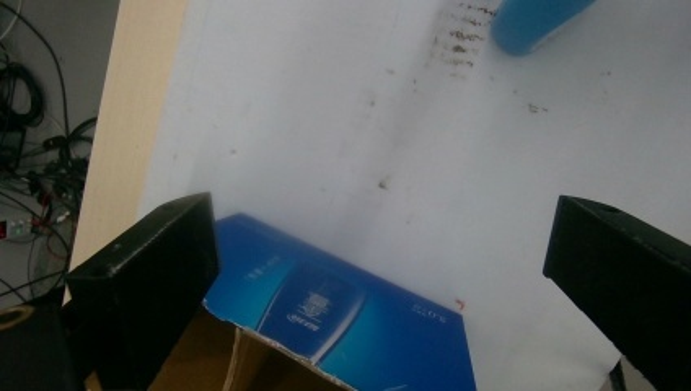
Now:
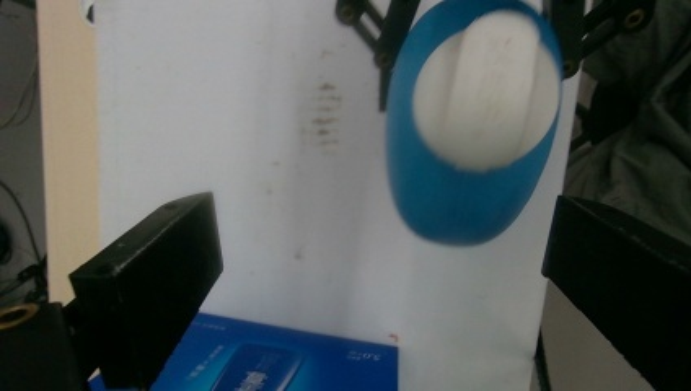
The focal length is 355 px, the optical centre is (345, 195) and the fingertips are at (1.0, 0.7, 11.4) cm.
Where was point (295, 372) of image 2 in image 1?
[359, 309]
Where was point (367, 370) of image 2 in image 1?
[431, 330]
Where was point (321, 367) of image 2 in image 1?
[385, 312]
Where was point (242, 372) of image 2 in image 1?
[304, 289]
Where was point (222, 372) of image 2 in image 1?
[282, 284]
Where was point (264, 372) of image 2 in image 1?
[327, 297]
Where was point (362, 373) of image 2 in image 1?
[426, 333]
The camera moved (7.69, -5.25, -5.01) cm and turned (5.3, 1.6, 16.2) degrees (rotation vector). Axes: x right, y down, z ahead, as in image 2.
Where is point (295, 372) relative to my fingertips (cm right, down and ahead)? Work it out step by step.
Same point in image 1: (359, 309)
Lens distortion: small
Without the rotation = (359, 309) rotated by (-5.3, -1.6, -16.2) degrees = (386, 338)
Shift in x = 386 − 295 = 91 px
Pixels from centre = 386 − 345 = 41 px
Depth = (focal length × move right − pixels from centre × move ahead) / shift = (355 × 7.69 − 41 × (-5.01)) / 91 = (2729.95 − (-205.41)) / 91 = 2935.36 / 91 = 32.3 cm
Right of the camera = (x − centre x) × depth / focal length = (295 − 345) × 32.3 / 355 = -4.5 cm
Down from the camera = (y − centre y) × depth / focal length = (372 − 195) × 32.3 / 355 = 16.1 cm
Offset = (right, down, depth) − fingertips = (-4.5, 16.1, 32.3) − (1.0, 0.7, 11.4) = (-5.5, 15.4, 20.9) cm
Would the fingertips close on that exact spot? no
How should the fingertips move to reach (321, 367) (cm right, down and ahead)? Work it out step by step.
Same point in image 1: (385, 312)
Lens distortion: small
Without the rotation = (385, 312) rotated by (-5.3, -1.6, -16.2) degrees = (413, 334)
Shift in x = 413 − 321 = 92 px
Pixels from centre = 413 − 345 = 68 px
Depth = (focal length × move right − pixels from centre × move ahead) / shift = (355 × 7.69 − 68 × (-5.01)) / 92 = (2729.95 − (-340.68)) / 92 = 3070.63 / 92 = 33.4 cm
Right of the camera = (x − centre x) × depth / focal length = (321 − 345) × 33.4 / 355 = -2.3 cm
Down from the camera = (y − centre y) × depth / focal length = (367 − 195) × 33.4 / 355 = 16.2 cm
Offset = (right, down, depth) − fingertips = (-2.3, 16.2, 33.4) − (1.0, 0.7, 11.4) = (-3.3, 15.5, 22.0) cm
Would the fingertips close on that exact spot? no
